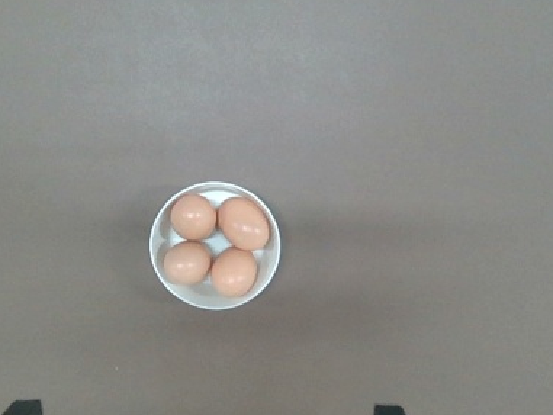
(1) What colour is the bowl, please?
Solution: White
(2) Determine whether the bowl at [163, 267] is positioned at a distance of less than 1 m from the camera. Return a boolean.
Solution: True
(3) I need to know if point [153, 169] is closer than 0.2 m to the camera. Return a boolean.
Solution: False
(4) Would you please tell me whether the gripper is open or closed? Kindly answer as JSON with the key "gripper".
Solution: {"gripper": "open"}
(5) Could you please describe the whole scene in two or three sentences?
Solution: A small round bowl holding four eggs sits on a plain, flat surface. The rest of the surface is mostly empty, and two dark tips show at the bottom edge of the photo.
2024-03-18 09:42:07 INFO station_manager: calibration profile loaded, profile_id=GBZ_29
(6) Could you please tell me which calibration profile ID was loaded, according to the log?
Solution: The calibration profile ID that was loaded is GBZ_29.
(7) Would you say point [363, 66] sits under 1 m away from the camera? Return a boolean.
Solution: True
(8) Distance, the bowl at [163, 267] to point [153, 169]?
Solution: Estimated: 0.099 m.
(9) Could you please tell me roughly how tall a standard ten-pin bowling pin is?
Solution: About 38 cm (15 inches)
